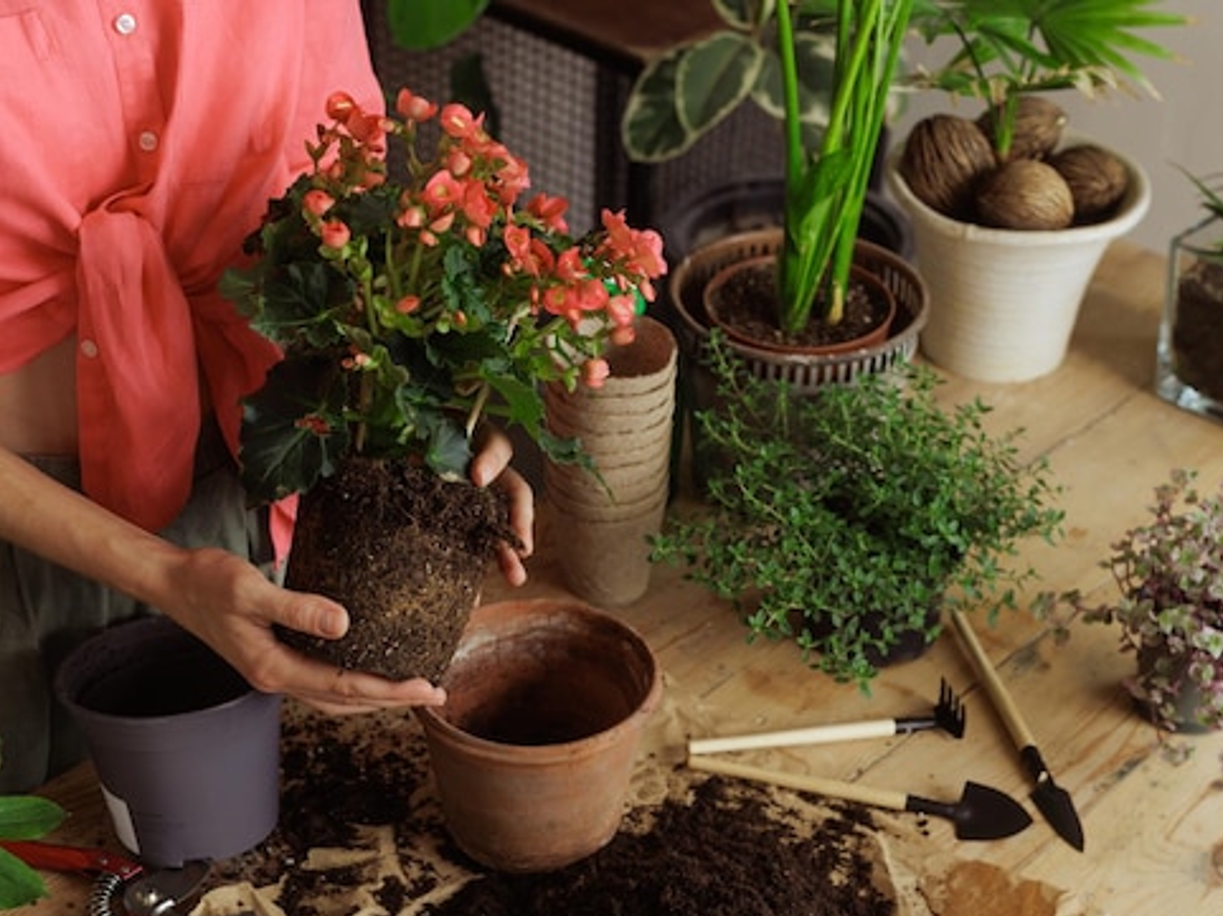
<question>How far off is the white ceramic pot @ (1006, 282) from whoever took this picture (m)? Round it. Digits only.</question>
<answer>1.84</answer>
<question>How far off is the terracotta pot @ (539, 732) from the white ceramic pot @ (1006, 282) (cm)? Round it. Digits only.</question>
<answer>53</answer>
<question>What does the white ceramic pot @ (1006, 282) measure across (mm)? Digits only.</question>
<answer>178</answer>
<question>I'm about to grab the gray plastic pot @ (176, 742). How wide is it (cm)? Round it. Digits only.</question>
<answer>14</answer>
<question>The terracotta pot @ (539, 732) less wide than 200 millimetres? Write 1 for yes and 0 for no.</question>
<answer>1</answer>
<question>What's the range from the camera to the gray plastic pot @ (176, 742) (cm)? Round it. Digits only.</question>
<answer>142</answer>
